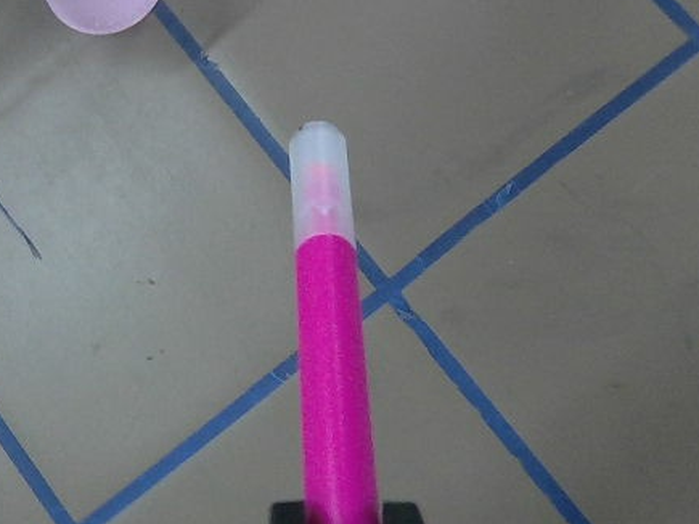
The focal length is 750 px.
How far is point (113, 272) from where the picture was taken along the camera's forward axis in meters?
0.456

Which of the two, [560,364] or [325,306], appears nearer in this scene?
[325,306]

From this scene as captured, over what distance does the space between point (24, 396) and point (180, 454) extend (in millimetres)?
105

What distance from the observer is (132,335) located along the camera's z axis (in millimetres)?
451

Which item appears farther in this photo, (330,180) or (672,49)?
(672,49)

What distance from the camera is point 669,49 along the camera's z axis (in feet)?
1.534

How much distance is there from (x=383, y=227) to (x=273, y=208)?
0.068 meters

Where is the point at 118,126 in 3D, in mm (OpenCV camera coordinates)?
(-147, -86, 468)

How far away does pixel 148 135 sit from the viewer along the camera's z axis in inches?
18.37

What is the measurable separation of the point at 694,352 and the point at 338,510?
0.357 meters

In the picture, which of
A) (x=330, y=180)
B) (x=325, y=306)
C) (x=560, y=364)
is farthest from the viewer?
(x=560, y=364)

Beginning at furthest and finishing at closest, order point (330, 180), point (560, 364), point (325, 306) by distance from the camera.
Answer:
1. point (560, 364)
2. point (330, 180)
3. point (325, 306)

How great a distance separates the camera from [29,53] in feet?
1.557

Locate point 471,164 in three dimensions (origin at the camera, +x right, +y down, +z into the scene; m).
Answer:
(0.073, -0.059, 0.461)

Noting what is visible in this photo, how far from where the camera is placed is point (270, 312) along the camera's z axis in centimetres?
45.2

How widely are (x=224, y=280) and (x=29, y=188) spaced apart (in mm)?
140

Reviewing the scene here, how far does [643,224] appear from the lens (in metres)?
0.455

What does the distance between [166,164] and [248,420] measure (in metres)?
0.167

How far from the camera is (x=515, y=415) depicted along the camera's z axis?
1.450 ft

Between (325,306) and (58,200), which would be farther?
(58,200)

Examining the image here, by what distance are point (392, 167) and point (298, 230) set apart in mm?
280

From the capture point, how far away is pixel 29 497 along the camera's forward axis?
0.440m

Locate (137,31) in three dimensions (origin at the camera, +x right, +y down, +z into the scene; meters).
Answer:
(-0.136, -0.148, 0.475)
